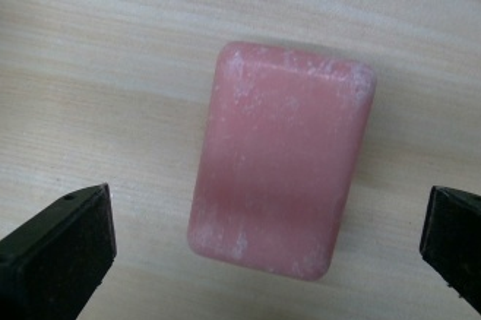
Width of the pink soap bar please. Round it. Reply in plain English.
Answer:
Close to 5 cm.
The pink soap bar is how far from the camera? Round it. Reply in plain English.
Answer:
It's about 10 cm away.
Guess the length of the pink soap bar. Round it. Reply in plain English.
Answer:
Roughly 7 cm at its longest.
